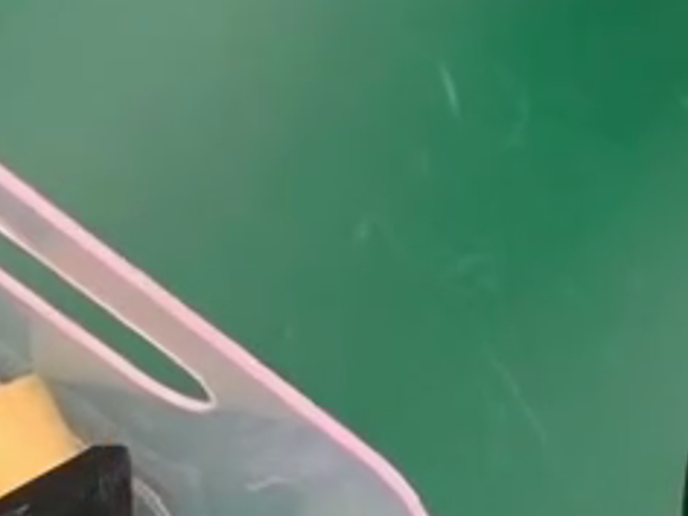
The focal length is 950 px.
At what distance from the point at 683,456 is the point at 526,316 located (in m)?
0.057

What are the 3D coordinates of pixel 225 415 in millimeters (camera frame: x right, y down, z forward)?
(-24, 32, 189)

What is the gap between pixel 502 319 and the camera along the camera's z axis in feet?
0.731

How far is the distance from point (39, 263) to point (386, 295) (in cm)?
7.5

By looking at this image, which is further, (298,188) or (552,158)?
(552,158)

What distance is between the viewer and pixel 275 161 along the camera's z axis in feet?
0.679

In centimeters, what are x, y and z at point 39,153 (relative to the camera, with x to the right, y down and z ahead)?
(-6.0, -2.0, 18.6)

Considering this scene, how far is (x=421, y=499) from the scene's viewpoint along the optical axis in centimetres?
20.4

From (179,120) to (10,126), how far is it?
0.034m

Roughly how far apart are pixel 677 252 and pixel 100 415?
155 millimetres

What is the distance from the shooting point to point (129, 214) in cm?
19.1

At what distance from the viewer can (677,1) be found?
0.269 m

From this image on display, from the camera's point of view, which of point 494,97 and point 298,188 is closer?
point 298,188

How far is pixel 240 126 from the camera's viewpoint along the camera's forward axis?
20.5cm

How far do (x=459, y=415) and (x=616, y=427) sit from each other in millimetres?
44

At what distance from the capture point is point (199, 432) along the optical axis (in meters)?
0.186

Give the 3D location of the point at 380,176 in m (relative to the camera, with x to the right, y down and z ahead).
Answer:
(0.008, -0.018, 0.217)

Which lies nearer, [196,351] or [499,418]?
[196,351]

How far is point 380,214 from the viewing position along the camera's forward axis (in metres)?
0.215

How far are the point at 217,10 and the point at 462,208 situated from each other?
71 millimetres

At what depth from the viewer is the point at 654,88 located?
0.258 meters
